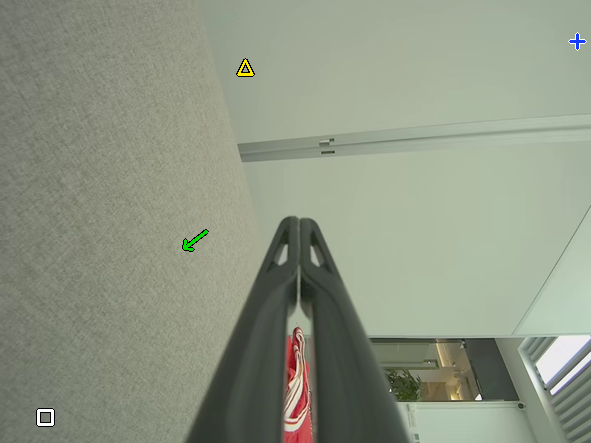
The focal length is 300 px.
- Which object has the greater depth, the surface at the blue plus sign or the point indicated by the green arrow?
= surface at the blue plus sign
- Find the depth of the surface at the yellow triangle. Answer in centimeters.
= 63.5
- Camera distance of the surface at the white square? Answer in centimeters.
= 13.4
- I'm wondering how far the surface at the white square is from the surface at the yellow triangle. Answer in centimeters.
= 65.6
